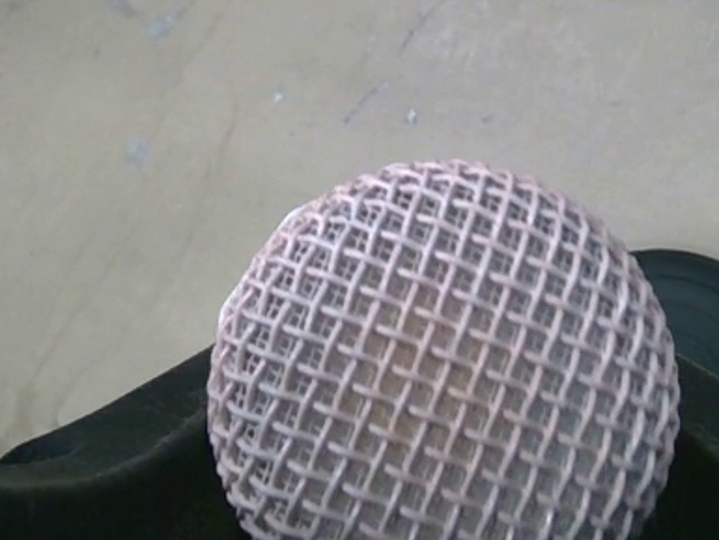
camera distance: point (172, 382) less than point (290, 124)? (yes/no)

Yes

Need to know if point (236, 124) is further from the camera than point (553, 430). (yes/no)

Yes

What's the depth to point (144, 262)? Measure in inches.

16.3 inches

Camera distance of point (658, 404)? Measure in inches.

3.1 inches

